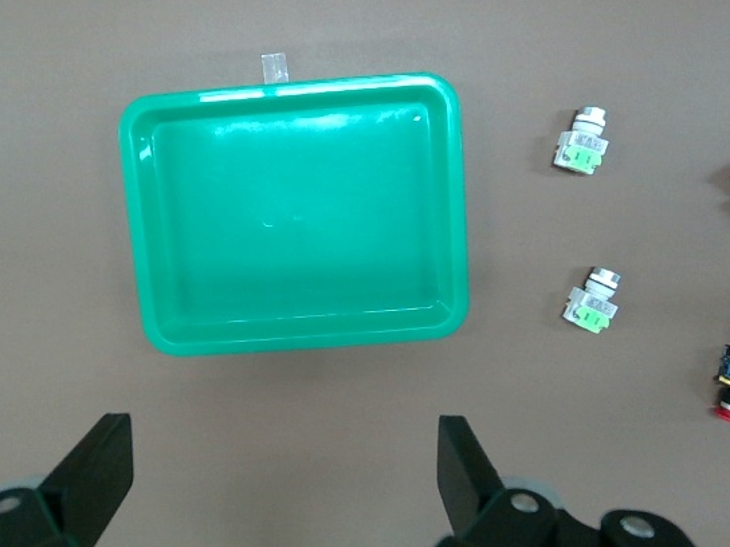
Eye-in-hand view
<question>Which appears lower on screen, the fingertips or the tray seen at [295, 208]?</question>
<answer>The fingertips are lower in the picture.</answer>
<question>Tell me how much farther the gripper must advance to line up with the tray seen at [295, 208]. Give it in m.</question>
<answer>In the gripper's forward direction, the gap from the tips to the tray seen at [295, 208] measures 0.386 meters.</answer>
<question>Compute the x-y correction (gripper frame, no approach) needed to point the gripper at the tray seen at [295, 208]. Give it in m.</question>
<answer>The in-plane displacement from the gripper axis to the tray seen at [295, 208] amounts to 0.015 meters left and 0.052 meters up.</answer>
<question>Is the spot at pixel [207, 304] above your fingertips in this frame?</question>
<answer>Yes.</answer>
